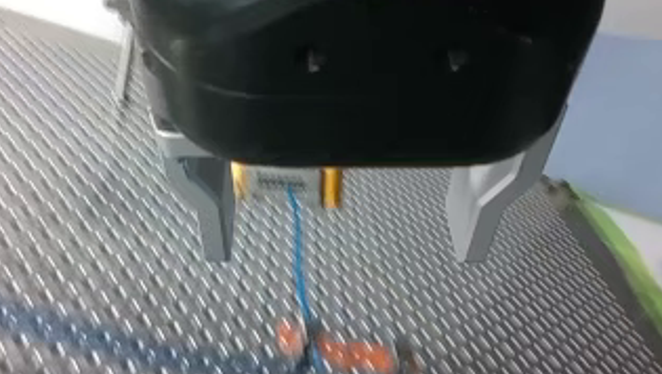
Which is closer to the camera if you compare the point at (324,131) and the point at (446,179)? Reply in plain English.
Of the point at (324,131) and the point at (446,179), nearest the camera position is the point at (324,131).

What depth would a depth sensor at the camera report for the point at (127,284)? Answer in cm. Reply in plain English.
The camera is separated from the point at (127,284) by 41.7 centimetres.

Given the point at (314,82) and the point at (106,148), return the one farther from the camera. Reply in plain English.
Comparing the point at (314,82) with the point at (106,148), the object at greater depth is the point at (106,148).

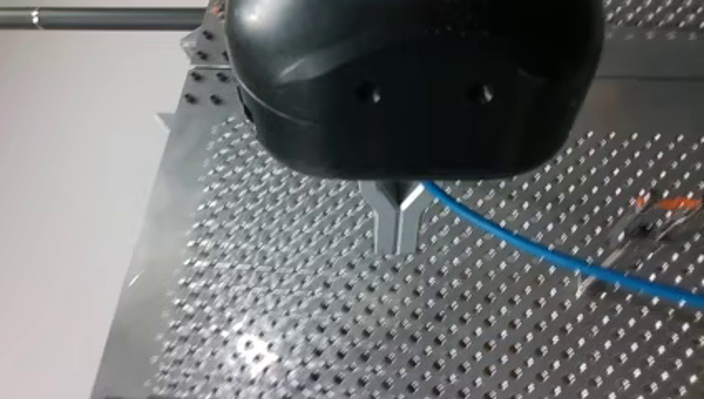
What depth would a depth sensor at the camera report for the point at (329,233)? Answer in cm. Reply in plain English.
The camera is separated from the point at (329,233) by 46.9 centimetres.

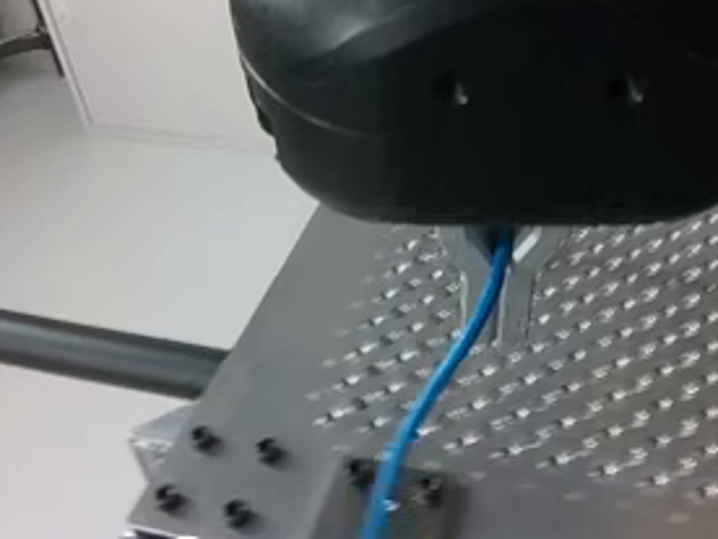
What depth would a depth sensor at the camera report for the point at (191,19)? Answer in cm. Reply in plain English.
The camera is separated from the point at (191,19) by 163.1 centimetres.

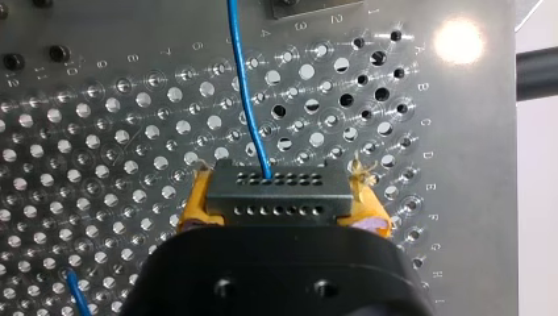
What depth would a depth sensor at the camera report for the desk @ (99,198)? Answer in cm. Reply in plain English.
The camera is separated from the desk @ (99,198) by 26.3 centimetres.

